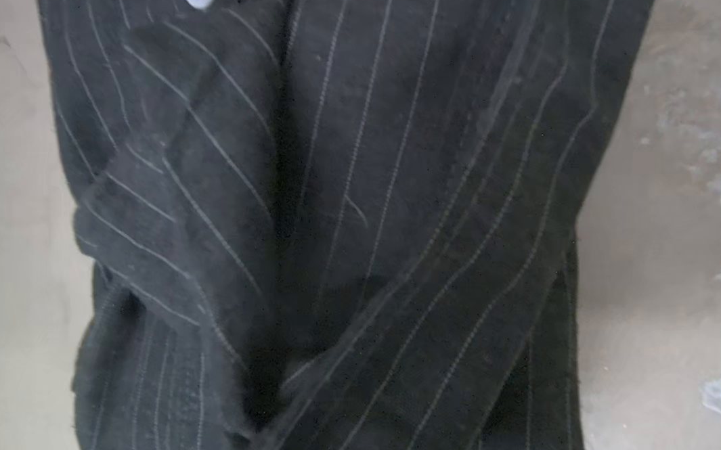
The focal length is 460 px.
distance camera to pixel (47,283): 25.8 cm
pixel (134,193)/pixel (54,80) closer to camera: pixel (134,193)
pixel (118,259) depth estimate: 16.8 cm
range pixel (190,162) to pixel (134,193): 3.8 cm
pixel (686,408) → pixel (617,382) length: 2.3 cm
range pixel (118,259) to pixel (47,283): 11.9 cm
